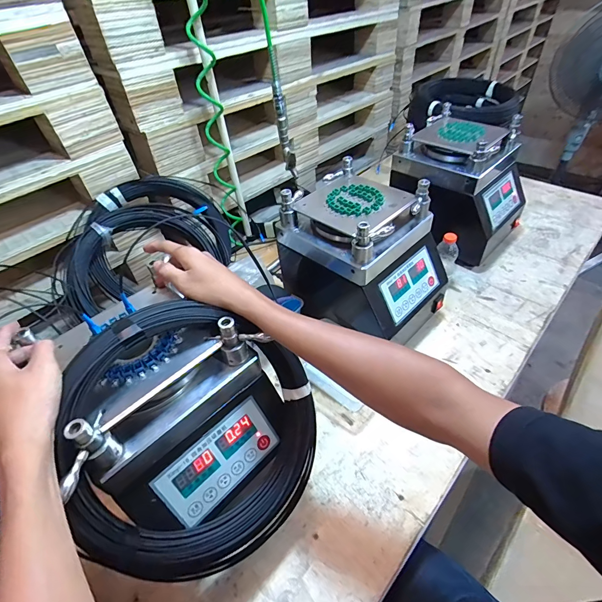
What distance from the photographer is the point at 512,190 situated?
863 millimetres

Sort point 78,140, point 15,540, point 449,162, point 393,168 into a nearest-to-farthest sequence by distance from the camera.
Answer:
point 15,540
point 78,140
point 449,162
point 393,168

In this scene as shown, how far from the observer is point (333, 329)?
0.382 meters

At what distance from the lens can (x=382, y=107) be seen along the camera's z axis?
4.551 feet

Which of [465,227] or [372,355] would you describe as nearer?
[372,355]

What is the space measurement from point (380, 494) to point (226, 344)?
13.68 inches

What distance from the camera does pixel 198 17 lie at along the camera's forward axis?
0.714m

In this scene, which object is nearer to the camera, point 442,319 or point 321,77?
point 442,319

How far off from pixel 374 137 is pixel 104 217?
1.107 metres

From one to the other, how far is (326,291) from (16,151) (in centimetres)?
85.1

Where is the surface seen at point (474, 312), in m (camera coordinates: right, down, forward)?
(0.397, 0.026, 0.790)

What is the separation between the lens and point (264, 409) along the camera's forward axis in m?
0.481

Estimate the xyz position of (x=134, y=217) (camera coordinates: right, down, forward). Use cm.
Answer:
(-37.3, -18.5, 78.3)

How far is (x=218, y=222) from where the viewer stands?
86.9 cm

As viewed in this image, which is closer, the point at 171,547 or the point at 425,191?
the point at 171,547

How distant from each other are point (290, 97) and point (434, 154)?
0.506 meters

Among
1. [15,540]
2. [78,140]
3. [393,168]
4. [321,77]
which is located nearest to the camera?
[15,540]

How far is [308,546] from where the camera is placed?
1.634 ft

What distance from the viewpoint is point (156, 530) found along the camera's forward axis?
391mm

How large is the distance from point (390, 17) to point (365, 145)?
1.408 feet

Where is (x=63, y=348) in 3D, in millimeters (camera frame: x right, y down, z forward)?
(-299, 61, 441)

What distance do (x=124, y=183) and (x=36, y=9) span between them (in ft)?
1.002

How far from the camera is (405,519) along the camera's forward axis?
51.2 centimetres
